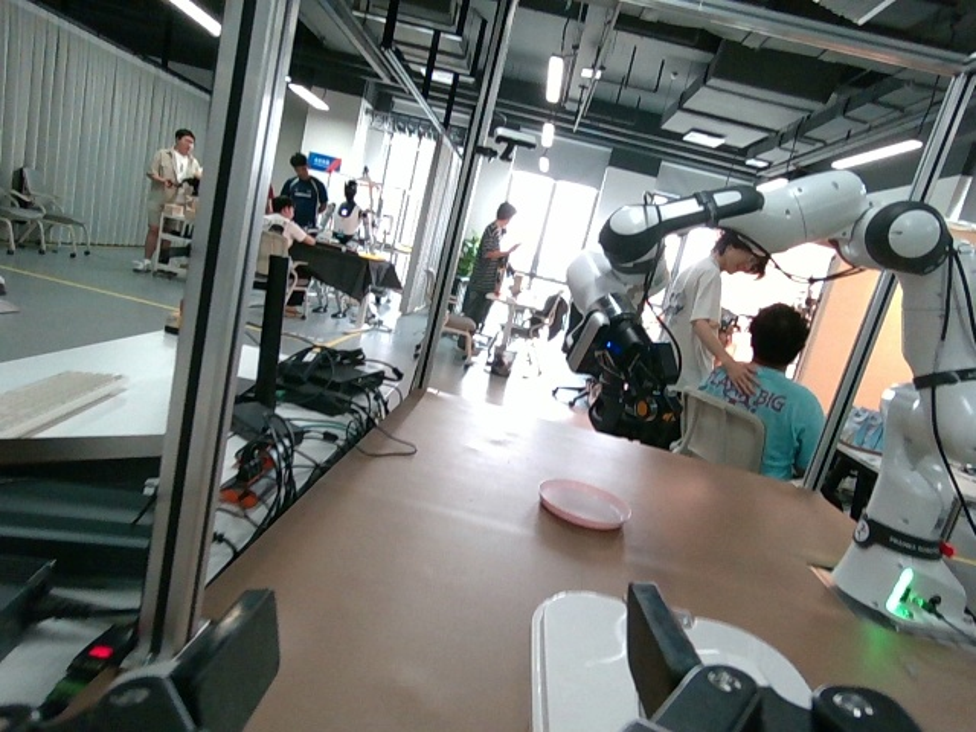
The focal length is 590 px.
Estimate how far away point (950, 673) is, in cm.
88.1
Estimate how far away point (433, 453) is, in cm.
125.5
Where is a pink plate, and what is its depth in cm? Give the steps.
Pixel: (584, 504)
Endpoints: (541, 486), (623, 522)
Apparent span = √((623 − 541)² + (522 − 486)²) = 90 px
Physical span ≈ 17.1 cm
Depth = focal length × physical span / apparent span = 590 × 17.1 / 90 = 112.1 cm
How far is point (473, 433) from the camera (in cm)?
145.8
